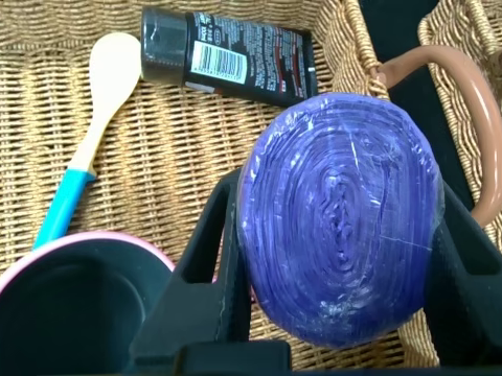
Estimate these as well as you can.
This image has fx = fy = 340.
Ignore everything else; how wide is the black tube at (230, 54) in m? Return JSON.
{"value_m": 0.053}
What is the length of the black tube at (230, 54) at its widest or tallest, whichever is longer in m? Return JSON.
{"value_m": 0.128}
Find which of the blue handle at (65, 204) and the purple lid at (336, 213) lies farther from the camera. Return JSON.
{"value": "blue handle"}
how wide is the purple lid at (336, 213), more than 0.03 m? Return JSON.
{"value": true}
